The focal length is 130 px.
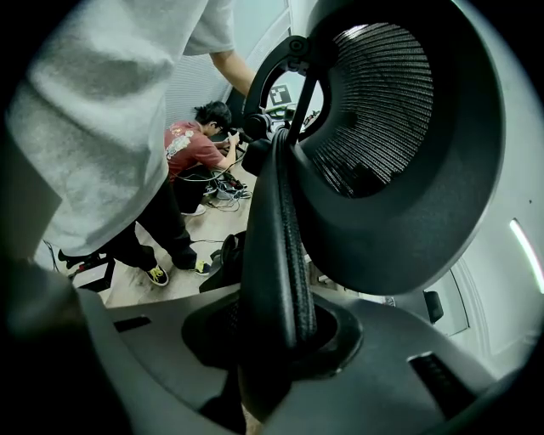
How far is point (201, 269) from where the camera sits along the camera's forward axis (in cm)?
86.9

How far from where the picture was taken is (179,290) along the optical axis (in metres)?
0.736

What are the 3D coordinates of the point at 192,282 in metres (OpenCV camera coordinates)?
(-0.600, 0.481, 0.813)

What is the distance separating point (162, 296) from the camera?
64.1 cm

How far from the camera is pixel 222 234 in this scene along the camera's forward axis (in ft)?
3.815

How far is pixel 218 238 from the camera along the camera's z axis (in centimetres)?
112.1

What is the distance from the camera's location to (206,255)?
3.223 feet

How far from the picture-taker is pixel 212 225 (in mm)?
1163

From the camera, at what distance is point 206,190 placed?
1.195 metres

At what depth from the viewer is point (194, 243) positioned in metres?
0.984
